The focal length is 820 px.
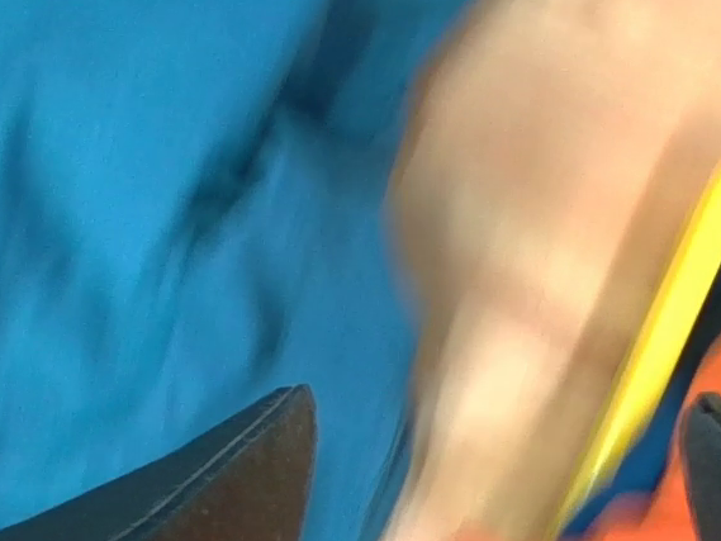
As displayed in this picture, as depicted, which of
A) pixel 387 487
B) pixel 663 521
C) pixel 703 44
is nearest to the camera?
pixel 663 521

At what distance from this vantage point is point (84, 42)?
0.301 m

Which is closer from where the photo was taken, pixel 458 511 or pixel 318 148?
pixel 318 148

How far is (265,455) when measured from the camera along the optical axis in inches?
5.01

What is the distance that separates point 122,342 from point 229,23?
0.385 feet

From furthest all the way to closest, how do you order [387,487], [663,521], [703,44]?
[387,487] → [703,44] → [663,521]

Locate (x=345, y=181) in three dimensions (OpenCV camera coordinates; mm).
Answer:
(-4, -31, 297)

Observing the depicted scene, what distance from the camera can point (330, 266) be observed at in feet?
0.973

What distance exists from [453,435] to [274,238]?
0.101m

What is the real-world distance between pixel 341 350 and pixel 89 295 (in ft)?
0.295

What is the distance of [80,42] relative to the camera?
0.988 ft

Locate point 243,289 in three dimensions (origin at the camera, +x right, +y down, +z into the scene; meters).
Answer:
(-0.039, 0.007, 0.294)

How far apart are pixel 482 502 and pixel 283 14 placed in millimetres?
196

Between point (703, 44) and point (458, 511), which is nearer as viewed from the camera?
point (703, 44)

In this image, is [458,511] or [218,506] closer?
[218,506]

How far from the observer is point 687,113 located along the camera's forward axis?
293 millimetres

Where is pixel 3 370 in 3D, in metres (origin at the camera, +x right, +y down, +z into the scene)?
(-0.127, 0.037, 0.318)

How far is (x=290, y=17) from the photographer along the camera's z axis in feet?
0.961

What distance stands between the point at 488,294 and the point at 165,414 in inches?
4.93

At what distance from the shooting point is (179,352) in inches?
11.80

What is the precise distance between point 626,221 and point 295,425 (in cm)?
19.7

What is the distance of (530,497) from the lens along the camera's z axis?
0.316 meters

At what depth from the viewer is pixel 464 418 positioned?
0.314 meters
